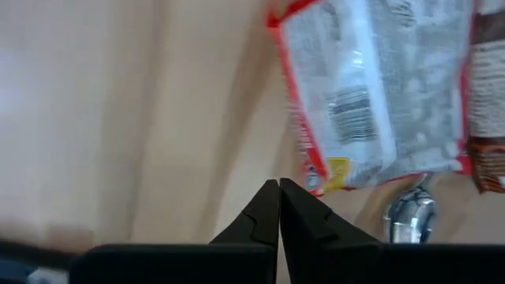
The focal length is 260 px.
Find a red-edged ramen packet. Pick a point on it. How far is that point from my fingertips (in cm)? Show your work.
Where the fingertips would meet: pixel (278, 189), depth ≈ 11.0 cm
Red-edged ramen packet: pixel (377, 90), depth ≈ 13.0 cm
Forward = object depth − fingertip depth = 13.0 − 11.0 = 2.0 cm
Right of the fingertips ≈ 5.3 cm
Down from the fingertips ≈ -4.7 cm
Straight-line distance = √(forward² + right² + down²) = √(2.0² + 5.3² + (-4.7)²) = 7.4 cm
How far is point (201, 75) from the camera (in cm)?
17.6
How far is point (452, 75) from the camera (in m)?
0.136
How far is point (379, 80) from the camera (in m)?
0.129
